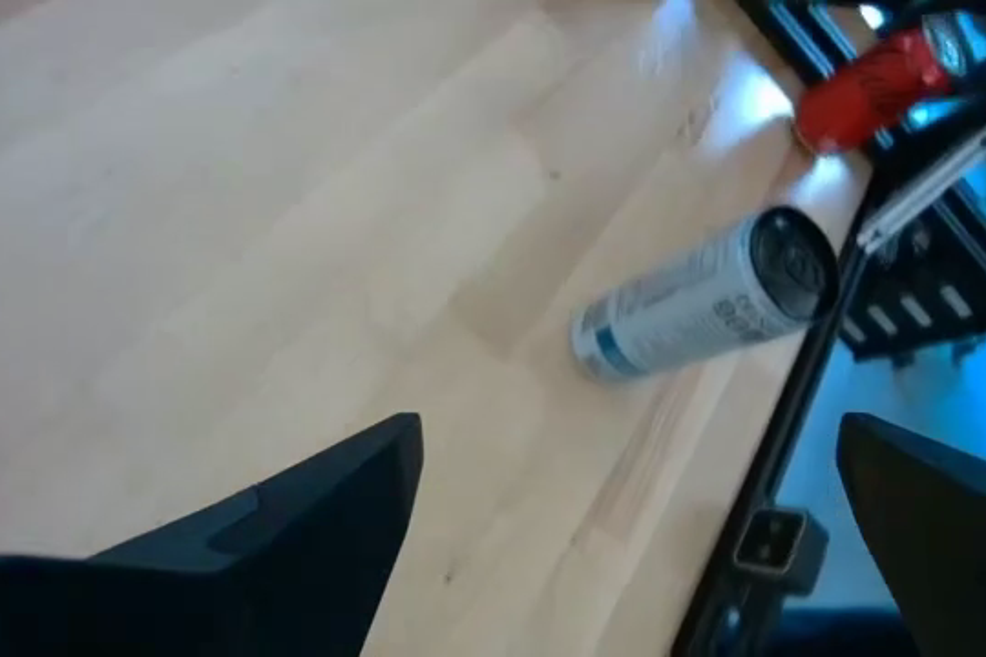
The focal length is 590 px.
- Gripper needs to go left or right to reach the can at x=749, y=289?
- Right.
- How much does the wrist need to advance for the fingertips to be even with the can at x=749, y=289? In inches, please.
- About 5.6 in.
